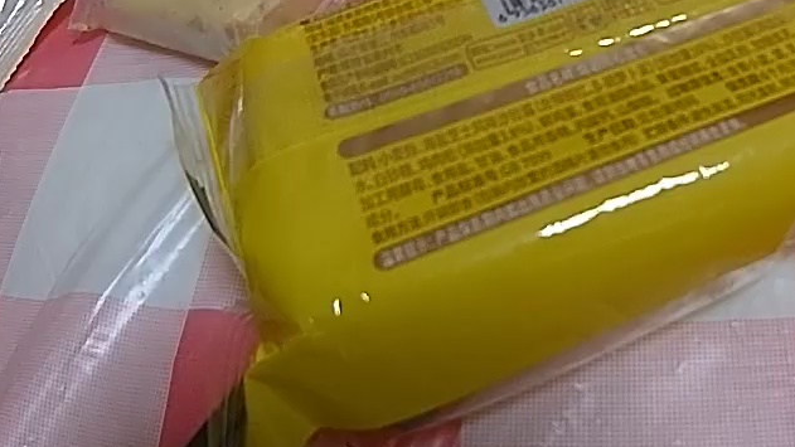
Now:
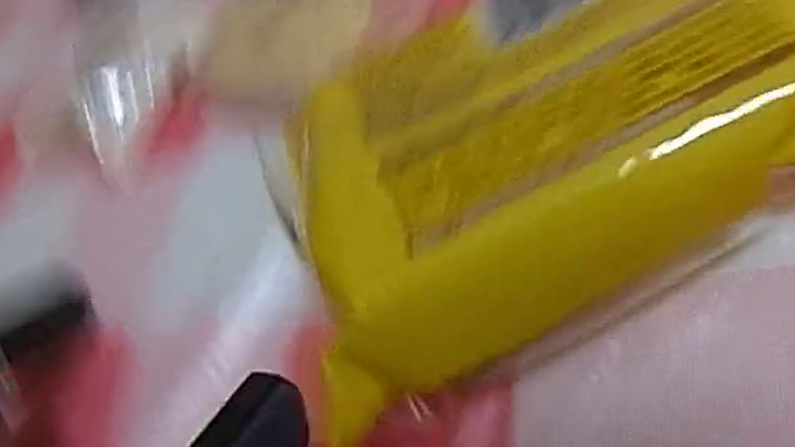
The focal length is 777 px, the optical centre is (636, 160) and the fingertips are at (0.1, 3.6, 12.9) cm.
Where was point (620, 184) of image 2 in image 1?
[645, 210]
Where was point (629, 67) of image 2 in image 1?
[658, 73]
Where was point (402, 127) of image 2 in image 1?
[373, 103]
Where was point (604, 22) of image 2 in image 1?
[628, 15]
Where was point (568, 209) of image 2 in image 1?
[582, 233]
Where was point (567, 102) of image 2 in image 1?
[583, 104]
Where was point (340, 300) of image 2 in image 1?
[278, 309]
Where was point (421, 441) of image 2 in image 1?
out of view
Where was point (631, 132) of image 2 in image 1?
[663, 151]
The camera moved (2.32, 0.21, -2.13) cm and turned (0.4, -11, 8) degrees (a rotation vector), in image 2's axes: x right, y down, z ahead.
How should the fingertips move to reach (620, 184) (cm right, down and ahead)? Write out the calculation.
Match in image 1: (645, 210)
Lens distortion: small
With the camera's turn undone = (645, 210) rotated by (-0.4, 11, -8) degrees = (803, 204)
Parallax in x = 803 - 620 = 183 px
Pixels from centre = 803 - 636 = 167 px
Depth = (focal length * move right - pixels from centre * move ahead) / parallax = (777 * 2.32 - 167 * (-2.13)) / 183 = (1802.64 - (-355.71)) / 183 = 2158.35 / 183 = 11.8 cm
Right of the camera = (x - centre x) * depth / focal length = (620 - 636) * 11.8 / 777 = -0.2 cm
Down from the camera = (y - centre y) * depth / focal length = (184 - 160) * 11.8 / 777 = 0.4 cm
From the fingertips = (right, down, depth) - fingertips = (-0.2, 0.4, 11.8) - (0.1, 3.6, 12.9) = (-0.3, -3.2, -1.1) cm
Between the fingers? no
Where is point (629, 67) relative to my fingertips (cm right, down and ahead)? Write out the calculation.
Match in image 1: (658, 73)
Lens distortion: small
With the camera's turn undone = (658, 73) rotated by (-0.4, 11, -8) degrees = (797, 64)
Parallax in x = 797 - 629 = 168 px
Pixels from centre = 797 - 636 = 161 px
Depth = (focal length * move right - pixels from centre * move ahead) / parallax = (777 * 2.32 - 161 * (-2.13)) / 168 = (1802.64 - (-342.93)) / 168 = 2145.57 / 168 = 12.8 cm
Right of the camera = (x - centre x) * depth / focal length = (629 - 636) * 12.8 / 777 = -0.1 cm
Down from the camera = (y - centre y) * depth / focal length = (67 - 160) * 12.8 / 777 = -1.5 cm
From the fingertips = (right, down, depth) - fingertips = (-0.1, -1.5, 12.8) - (0.1, 3.6, 12.9) = (-0.2, -5.1, -0.1) cm
Between the fingers? no
